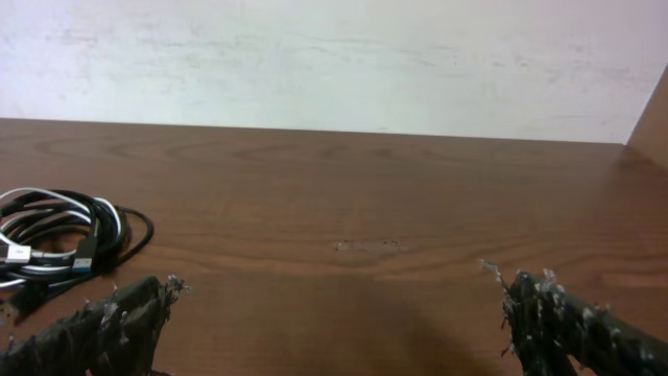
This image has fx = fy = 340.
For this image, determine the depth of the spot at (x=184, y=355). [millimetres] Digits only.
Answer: 252
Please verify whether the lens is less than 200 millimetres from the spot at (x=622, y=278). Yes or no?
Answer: No.
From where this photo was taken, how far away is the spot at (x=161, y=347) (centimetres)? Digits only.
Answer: 25.7
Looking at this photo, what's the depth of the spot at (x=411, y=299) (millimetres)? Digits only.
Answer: 304
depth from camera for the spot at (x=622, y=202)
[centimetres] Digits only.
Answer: 45.4
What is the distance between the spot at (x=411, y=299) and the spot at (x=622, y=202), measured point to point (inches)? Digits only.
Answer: 14.4
